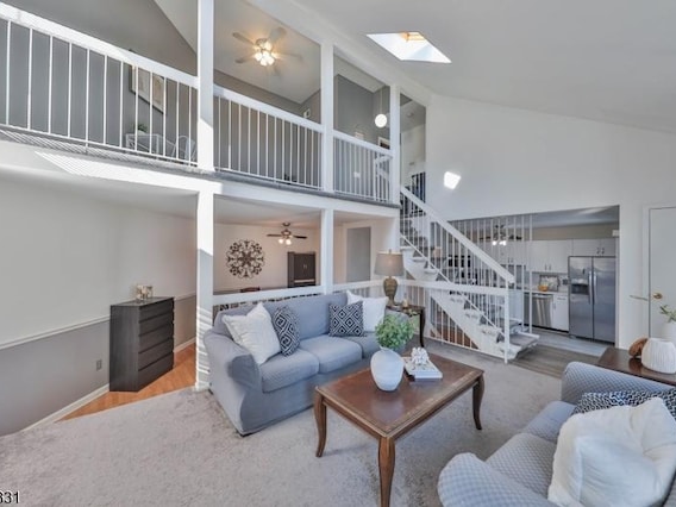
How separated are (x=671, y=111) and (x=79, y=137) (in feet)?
19.7

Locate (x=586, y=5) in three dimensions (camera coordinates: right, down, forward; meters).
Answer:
(1.75, -1.76, 2.01)

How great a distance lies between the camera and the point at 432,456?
2015 mm

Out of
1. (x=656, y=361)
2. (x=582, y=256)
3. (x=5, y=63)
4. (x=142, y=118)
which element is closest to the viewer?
(x=656, y=361)

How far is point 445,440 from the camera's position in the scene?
218cm

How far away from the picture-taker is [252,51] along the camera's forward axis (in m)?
4.83

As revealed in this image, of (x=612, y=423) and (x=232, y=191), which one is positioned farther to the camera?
(x=232, y=191)

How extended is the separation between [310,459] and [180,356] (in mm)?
3367

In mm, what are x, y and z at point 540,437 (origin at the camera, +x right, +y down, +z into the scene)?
(1072, 974, 1506)

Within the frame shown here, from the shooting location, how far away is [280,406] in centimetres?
237

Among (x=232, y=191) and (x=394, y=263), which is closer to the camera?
(x=232, y=191)

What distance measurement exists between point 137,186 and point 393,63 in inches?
167

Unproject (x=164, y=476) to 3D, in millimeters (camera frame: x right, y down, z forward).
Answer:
(-1101, 1415, 1799)

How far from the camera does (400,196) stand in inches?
220

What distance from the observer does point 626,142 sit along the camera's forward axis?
348cm

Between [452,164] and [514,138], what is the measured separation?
106cm

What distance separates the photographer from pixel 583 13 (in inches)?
82.2

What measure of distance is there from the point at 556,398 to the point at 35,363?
5.11m

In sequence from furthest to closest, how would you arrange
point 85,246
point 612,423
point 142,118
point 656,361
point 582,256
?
1. point 582,256
2. point 142,118
3. point 85,246
4. point 656,361
5. point 612,423

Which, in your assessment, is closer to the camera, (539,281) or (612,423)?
(612,423)

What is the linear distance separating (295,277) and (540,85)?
566 cm

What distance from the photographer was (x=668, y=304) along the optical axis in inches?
126

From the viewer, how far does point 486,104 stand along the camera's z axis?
479 centimetres
